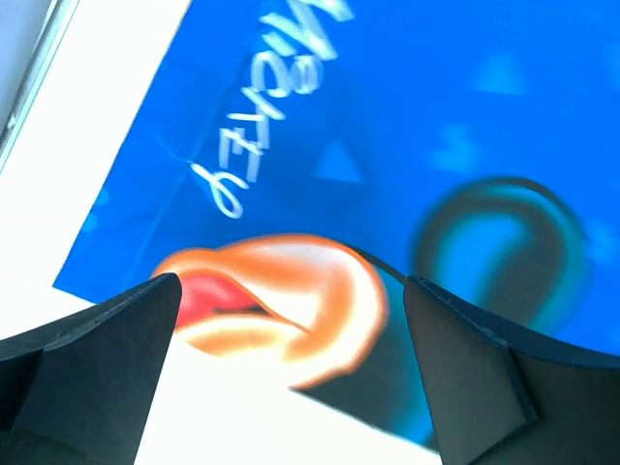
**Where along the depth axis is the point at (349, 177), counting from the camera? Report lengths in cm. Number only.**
27.8

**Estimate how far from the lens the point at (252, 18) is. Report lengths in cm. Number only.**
24.9

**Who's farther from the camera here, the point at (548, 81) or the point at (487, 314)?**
point at (548, 81)

